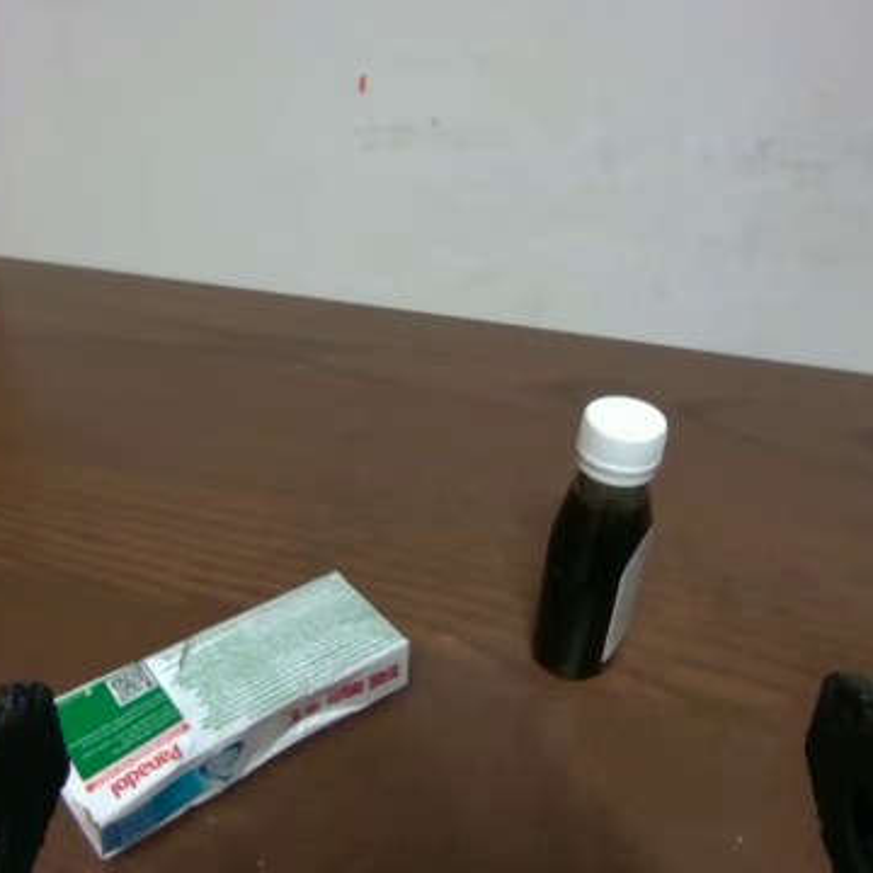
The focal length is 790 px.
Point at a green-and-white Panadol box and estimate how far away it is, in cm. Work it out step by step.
Location: (178, 723)
Endpoints: (190, 641), (261, 765)
Apparent span = √((261 - 190)² + (765 - 641)²) = 143 px
Actual span ≈ 5.0 cm
Depth = focal length · actual span / apparent span = 790 · 5.0 / 143 = 27.6 cm
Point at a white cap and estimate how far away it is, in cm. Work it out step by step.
Location: (624, 423)
Endpoints: (611, 482), (632, 398)
Apparent span = √((632 - 611)² + (482 - 398)²) = 87 px
Actual span ≈ 3.1 cm
Depth = focal length · actual span / apparent span = 790 · 3.1 / 87 = 28.1 cm
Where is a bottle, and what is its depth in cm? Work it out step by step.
Location: (597, 546)
Endpoints: (552, 527), (647, 550)
Apparent span = √((647 - 552)² + (550 - 527)²) = 98 px
Actual span ≈ 3.5 cm
Depth = focal length · actual span / apparent span = 790 · 3.5 / 98 = 28.2 cm
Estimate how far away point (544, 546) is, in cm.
39.1
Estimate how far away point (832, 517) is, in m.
0.422
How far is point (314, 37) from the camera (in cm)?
54.4
